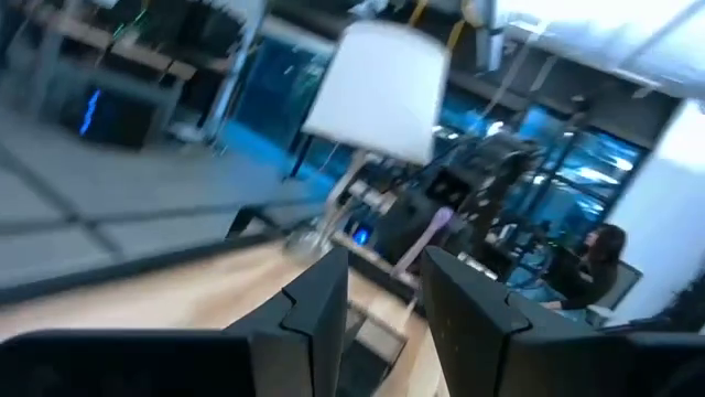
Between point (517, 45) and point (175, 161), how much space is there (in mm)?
3722

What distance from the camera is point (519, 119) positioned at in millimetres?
3813

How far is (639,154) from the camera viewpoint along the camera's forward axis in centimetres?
351.0

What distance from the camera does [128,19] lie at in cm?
311.5

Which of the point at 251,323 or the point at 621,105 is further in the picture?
the point at 621,105

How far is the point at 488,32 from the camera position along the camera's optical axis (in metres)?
3.542

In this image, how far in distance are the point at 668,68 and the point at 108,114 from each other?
492.4 centimetres

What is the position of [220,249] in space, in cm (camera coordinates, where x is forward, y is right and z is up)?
(60.5, -22.7, -8.2)

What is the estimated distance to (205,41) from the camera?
12.424 ft

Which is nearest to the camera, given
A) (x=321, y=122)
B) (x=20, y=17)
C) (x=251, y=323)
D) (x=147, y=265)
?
(x=251, y=323)

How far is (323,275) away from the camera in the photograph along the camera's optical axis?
8.3cm

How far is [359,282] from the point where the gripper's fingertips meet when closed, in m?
0.665

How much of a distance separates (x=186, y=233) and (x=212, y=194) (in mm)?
842

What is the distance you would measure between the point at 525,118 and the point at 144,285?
4.069 meters

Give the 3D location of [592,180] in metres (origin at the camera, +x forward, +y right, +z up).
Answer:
(3.596, 2.415, 0.217)

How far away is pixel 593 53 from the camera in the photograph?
11.391ft

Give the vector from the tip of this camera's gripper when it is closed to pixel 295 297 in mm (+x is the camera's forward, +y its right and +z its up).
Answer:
(-38, -22, 0)

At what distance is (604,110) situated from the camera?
3636 mm

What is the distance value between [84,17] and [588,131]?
4.621 m

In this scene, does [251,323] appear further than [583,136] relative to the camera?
No

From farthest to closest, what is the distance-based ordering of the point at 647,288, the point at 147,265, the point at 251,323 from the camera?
the point at 647,288, the point at 147,265, the point at 251,323

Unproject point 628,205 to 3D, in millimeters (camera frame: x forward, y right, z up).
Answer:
(3553, 2757, -40)

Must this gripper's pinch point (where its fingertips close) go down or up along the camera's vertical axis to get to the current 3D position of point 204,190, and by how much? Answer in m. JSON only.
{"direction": "up", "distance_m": 0.120}

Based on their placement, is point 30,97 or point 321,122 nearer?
point 321,122

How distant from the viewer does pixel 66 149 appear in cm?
262.3

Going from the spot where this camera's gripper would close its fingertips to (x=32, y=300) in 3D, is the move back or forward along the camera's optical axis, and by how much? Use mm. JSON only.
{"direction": "forward", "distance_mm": 239}

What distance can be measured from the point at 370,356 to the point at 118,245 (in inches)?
74.50
